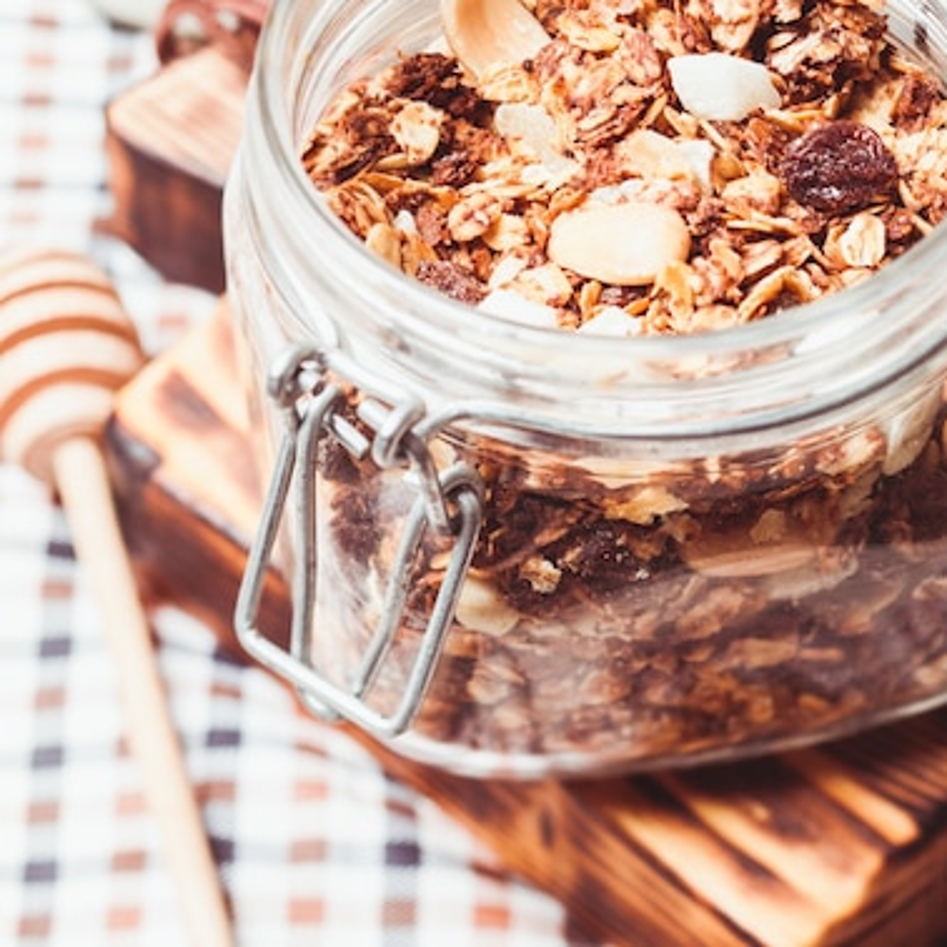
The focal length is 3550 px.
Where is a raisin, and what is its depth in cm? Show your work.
Pixel: (838, 169)
Edges: (780, 174), (895, 161)
Apparent span = sqrt((895 - 780)^2 + (174 - 161)^2) = 116 px
Physical span ≈ 1.4 cm
Depth = focal length * physical span / apparent span = 3550 * 1.4 / 116 = 42.8 cm
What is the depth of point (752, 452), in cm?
42.0
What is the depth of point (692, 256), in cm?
43.0
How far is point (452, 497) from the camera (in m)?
0.42
